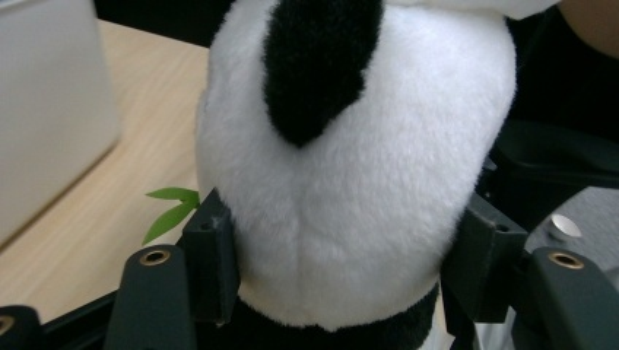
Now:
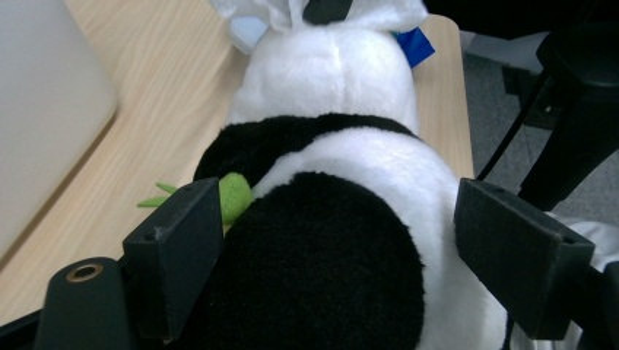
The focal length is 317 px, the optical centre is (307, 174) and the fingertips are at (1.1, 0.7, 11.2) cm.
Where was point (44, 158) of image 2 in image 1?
[46, 172]
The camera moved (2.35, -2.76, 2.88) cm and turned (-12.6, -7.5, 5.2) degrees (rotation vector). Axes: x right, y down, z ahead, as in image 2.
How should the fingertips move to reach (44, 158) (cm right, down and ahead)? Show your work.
Same point in image 1: (46, 172)
Lens distortion: small
With the camera's turn undone = (46, 172) rotated by (12.6, 7.5, -5.2) degrees = (103, 125)
Shift in x = 103 - 44 = 59 px
Pixels from centre = 103 - 307 = -204 px
Depth = (focal length * move right - pixels from centre * move ahead) / shift = (317 * 2.35 - (-204) * 2.88) / 59 = (744.95 - (-587.52)) / 59 = 1332.47 / 59 = 22.6 cm
Right of the camera ~ -19.0 cm
Down from the camera ~ -1.2 cm
Offset = (right, down, depth) - fingertips = (-19.0, -1.2, 22.6) - (1.1, 0.7, 11.2) = (-20.1, -1.9, 11.4) cm
Would closing now pinch that exact spot? no
